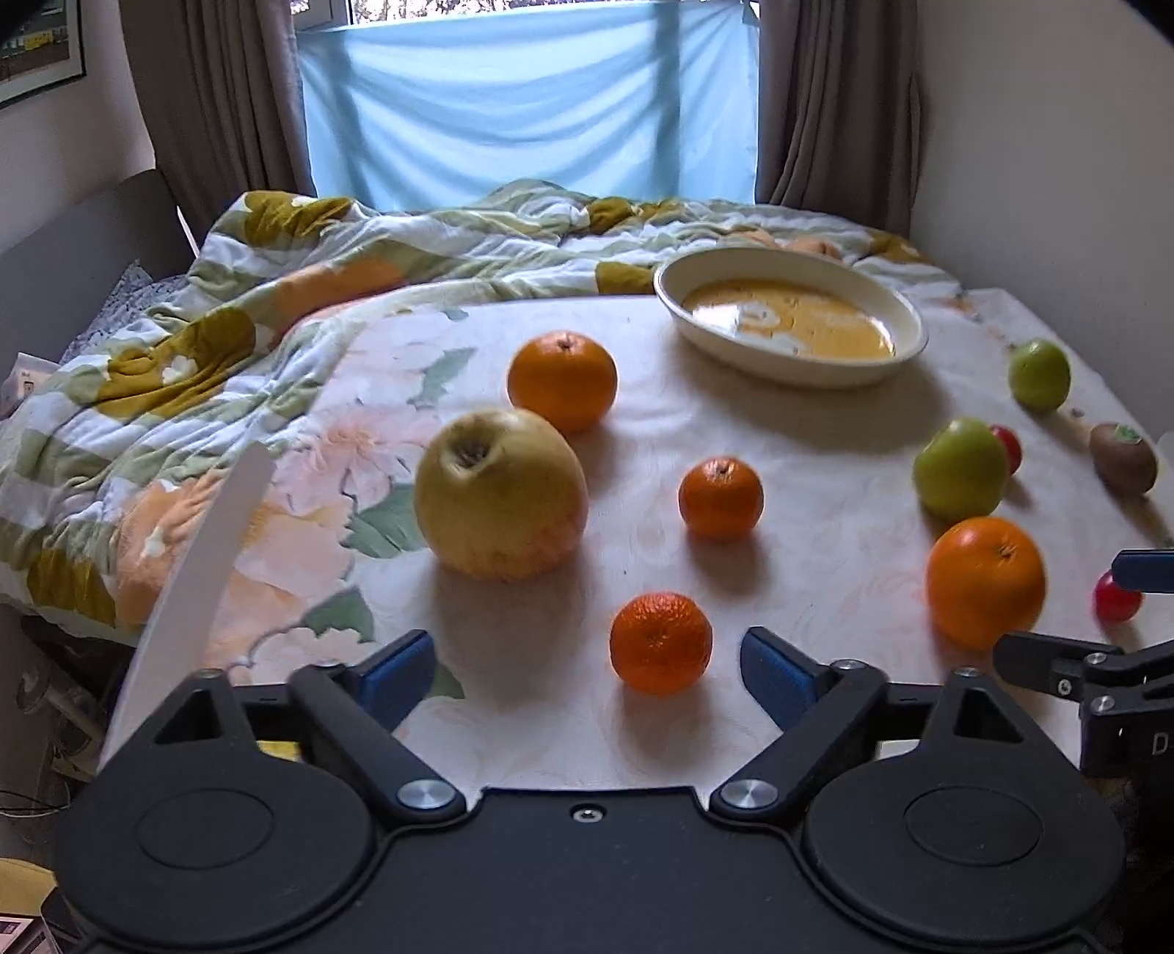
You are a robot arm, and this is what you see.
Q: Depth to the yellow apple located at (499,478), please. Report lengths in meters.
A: Close to 0.192 meters.
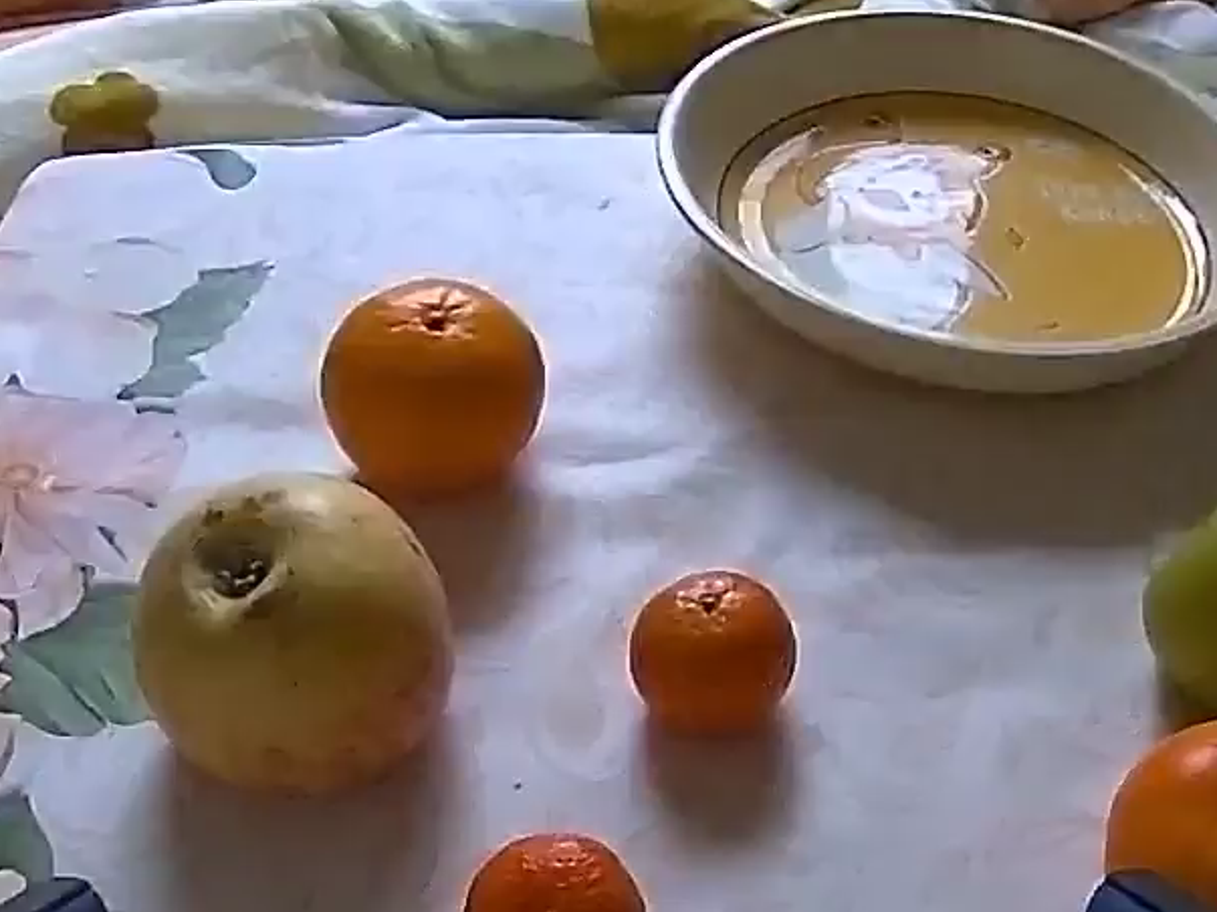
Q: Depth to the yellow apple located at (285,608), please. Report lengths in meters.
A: Close to 0.299 meters.
